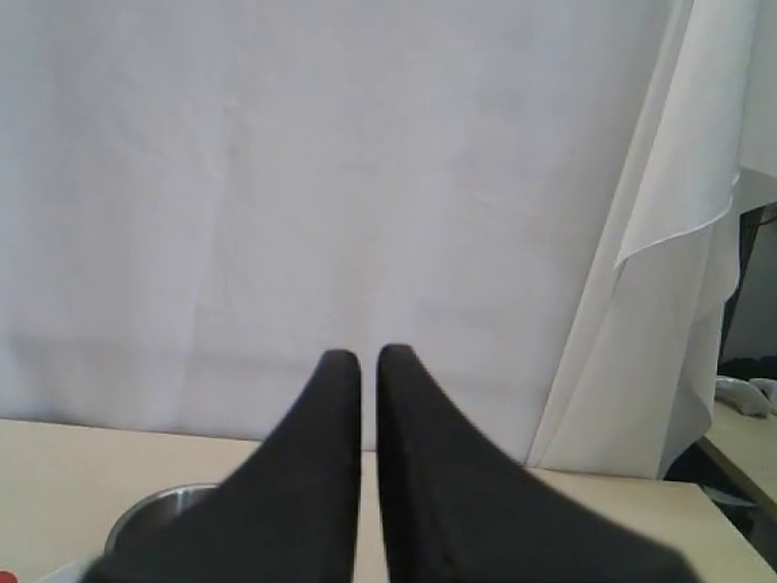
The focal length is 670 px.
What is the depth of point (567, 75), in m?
0.783
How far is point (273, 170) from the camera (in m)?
0.801
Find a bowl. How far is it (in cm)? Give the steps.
Position in the image: (160, 507)
Edges: (108, 538), (200, 484)
Size in the image = sqrt((200 - 108)^2 + (538 - 484)^2) = 107 px
Physical size: about 11.3 cm
Distance from the camera = focal length * physical size / size in the image = 670 * 11.3 / 107 = 70.8 cm
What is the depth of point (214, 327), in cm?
85.4
